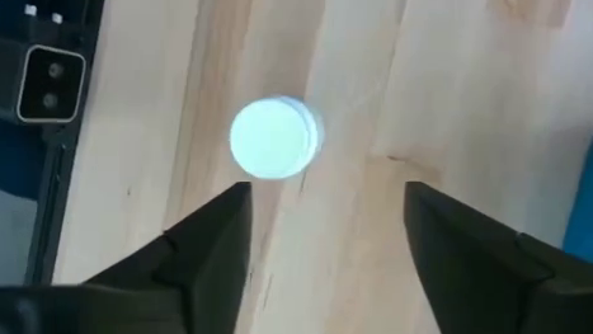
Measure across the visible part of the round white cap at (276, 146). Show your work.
Real size ≈ 3.7 cm
Endpoints: (276, 97), (276, 178)
Size in pixels = 178 - 97 = 81 px
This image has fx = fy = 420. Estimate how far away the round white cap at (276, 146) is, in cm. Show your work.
Depth = focal length * real size / size in pixels = 420 * 3.7 / 81 = 19.2 cm
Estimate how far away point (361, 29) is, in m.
0.25
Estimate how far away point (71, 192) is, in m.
0.28
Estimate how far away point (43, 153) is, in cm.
28.2
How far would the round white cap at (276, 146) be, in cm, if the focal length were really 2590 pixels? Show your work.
Depth = focal length * real size / size in pixels = 2590 * 3.7 / 81 = 118.3 cm
